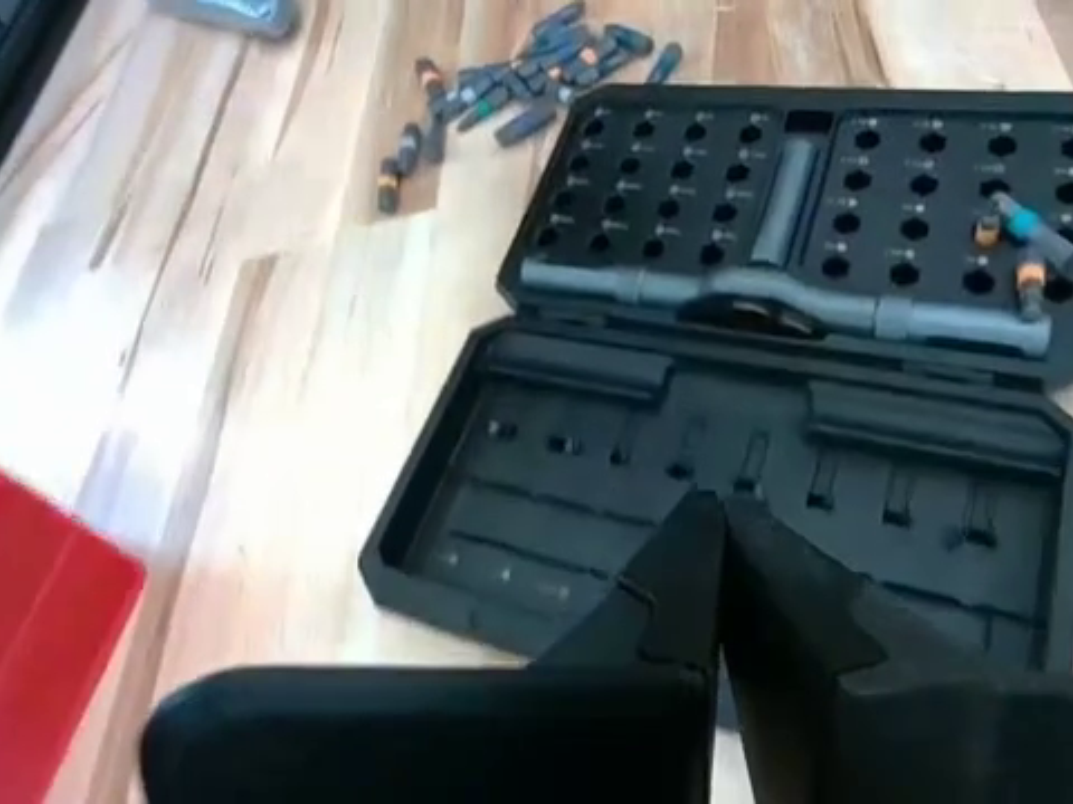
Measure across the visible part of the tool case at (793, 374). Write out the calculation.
Real size: about 16.7 cm
Edge pixels: (457, 365), (1070, 382)
Size in pixels = sqrt((1070 - 457)^2 + (382 - 365)^2) = 613 px
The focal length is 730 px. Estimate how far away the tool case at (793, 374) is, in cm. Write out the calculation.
Depth = focal length * real size / size in pixels = 730 * 16.7 / 613 = 19.9 cm
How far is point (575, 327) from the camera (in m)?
0.218
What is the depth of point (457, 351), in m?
0.243
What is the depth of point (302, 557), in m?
0.223
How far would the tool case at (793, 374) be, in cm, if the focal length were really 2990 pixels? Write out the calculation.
Depth = focal length * real size / size in pixels = 2990 * 16.7 / 613 = 81.5 cm
